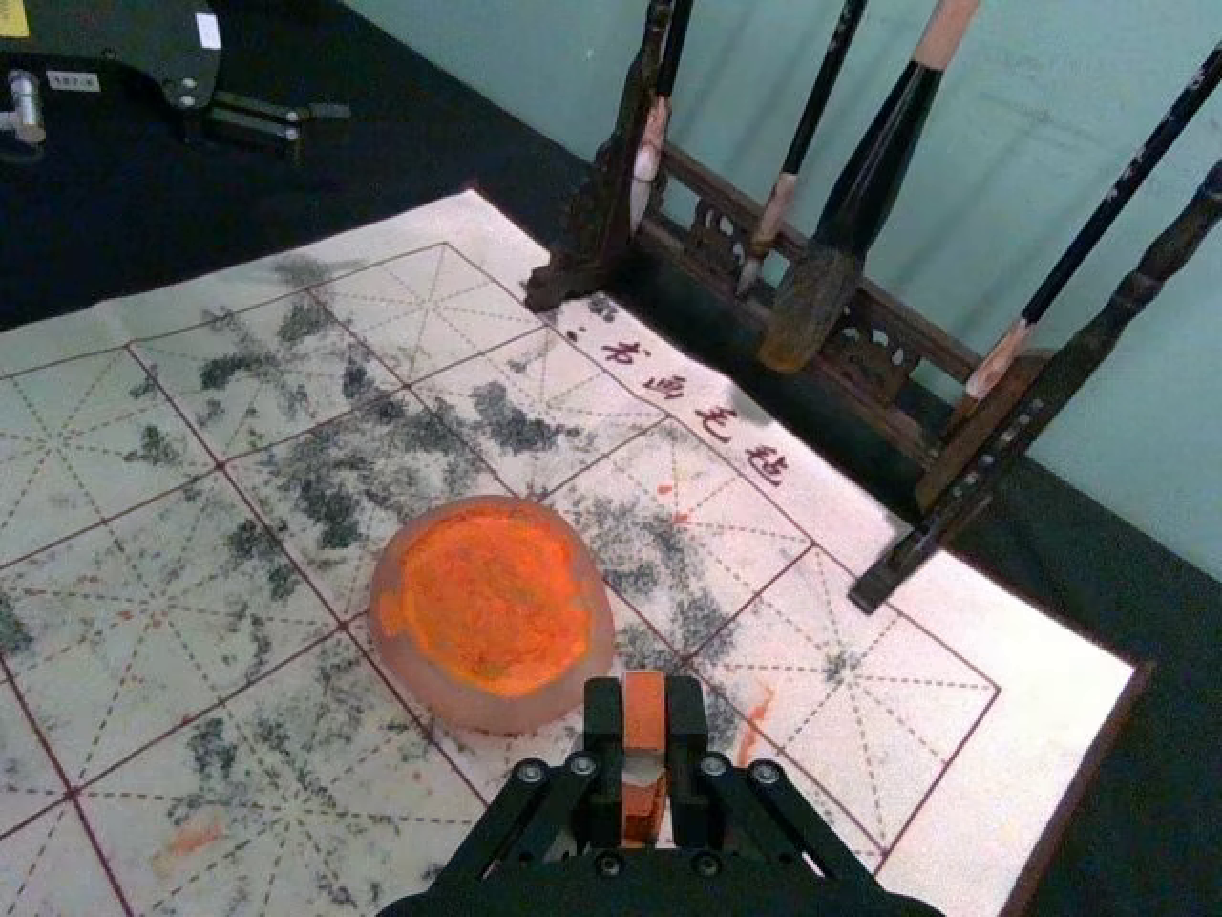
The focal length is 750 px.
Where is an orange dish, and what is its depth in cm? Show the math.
Location: (489, 606)
Edge pixels: (389, 666), (592, 564)
Size in pixels = sqrt((592 - 389)^2 + (666 - 564)^2) = 227 px
True size: about 8.8 cm
Depth = focal length * true size / size in pixels = 750 * 8.8 / 227 = 29.1 cm
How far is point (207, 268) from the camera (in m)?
0.425
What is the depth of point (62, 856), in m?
0.230
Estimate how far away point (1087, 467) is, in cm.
41.8
